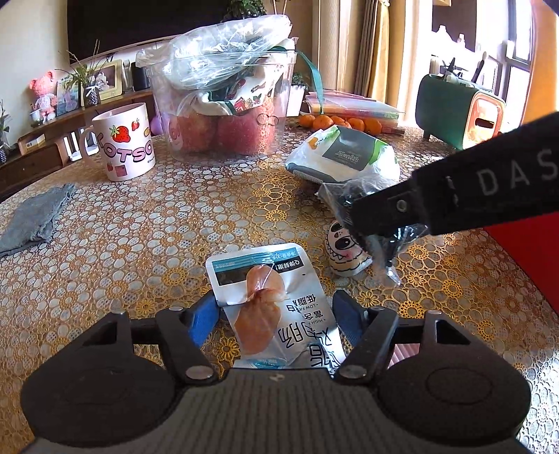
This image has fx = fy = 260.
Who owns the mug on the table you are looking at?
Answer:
Can't tell from the photo.
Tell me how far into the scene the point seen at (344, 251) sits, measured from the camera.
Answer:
~17.5 centimeters
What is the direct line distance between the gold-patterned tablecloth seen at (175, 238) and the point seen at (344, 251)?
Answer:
~14.3 centimeters
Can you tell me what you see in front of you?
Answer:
I see a brown patterned table with small wrapped packets near my black gripper, and a mug, a clear container and some round orange items farther back.
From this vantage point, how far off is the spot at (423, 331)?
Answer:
~7.5 centimeters
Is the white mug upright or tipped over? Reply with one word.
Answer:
Upright
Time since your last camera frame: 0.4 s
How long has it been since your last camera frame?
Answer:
It has been 0.4 s since my last camera frame.
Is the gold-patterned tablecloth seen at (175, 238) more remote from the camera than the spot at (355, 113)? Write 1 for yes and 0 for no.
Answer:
0
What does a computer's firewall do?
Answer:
A firewall monitors network traffic and blocks connections that its rules don't allow.
